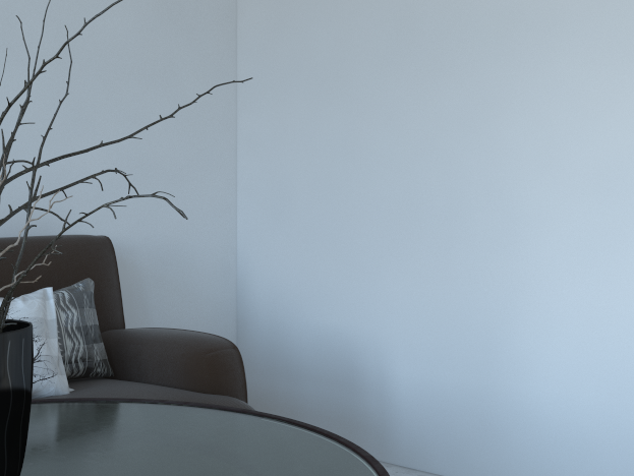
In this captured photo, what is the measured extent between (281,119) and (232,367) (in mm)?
1259

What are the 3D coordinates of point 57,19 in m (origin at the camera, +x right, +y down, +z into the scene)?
(-0.85, -0.72, 3.02)

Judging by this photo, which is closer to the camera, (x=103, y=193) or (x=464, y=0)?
(x=464, y=0)

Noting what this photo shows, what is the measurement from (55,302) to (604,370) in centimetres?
163

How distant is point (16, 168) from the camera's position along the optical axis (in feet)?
9.60

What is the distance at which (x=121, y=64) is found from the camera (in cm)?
322

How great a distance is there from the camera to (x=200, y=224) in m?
3.54

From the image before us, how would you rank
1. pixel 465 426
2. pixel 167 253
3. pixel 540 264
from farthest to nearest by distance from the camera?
pixel 167 253, pixel 465 426, pixel 540 264

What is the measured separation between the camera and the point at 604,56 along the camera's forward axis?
2.67m

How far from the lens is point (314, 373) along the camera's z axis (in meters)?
3.45

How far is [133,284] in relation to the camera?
330 cm

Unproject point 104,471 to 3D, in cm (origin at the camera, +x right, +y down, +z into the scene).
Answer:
(-37, 40, 158)

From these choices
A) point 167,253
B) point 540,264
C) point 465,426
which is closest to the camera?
point 540,264

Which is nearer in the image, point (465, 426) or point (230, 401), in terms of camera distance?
point (230, 401)

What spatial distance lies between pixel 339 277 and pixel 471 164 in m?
0.69

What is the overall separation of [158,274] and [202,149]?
1.71 ft

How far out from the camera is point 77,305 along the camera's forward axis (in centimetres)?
261

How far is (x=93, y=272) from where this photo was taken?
2.85 meters

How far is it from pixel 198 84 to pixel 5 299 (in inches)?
85.6

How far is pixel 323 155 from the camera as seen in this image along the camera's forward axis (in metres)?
3.38

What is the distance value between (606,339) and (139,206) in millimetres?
1689

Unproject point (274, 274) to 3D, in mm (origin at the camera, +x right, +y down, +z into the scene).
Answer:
(-167, 143, 3569)
